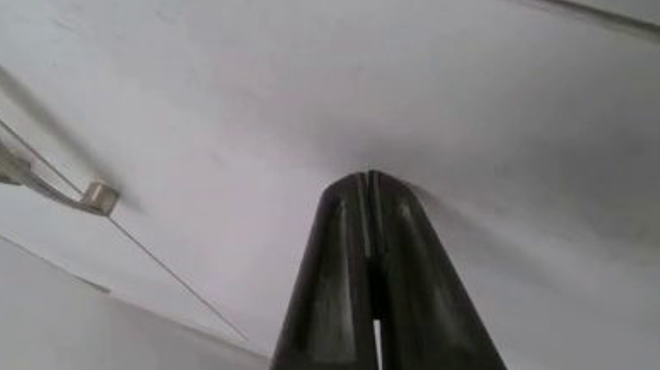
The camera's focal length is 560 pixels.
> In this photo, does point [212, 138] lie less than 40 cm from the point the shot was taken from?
Yes
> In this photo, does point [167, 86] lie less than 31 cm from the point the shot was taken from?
Yes
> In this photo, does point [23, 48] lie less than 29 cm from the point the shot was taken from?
Yes
